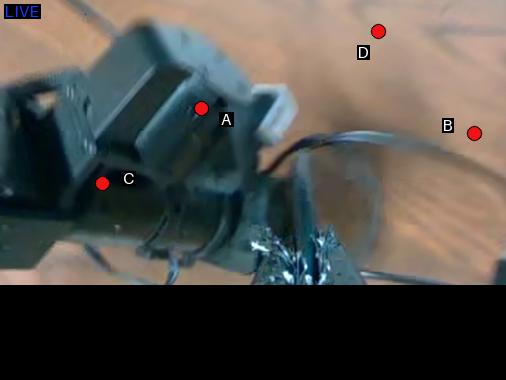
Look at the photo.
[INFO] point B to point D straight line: 182 millimetres
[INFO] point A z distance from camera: 216 millimetres
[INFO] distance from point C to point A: 56 millimetres
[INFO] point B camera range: 479 millimetres
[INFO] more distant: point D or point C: Point D
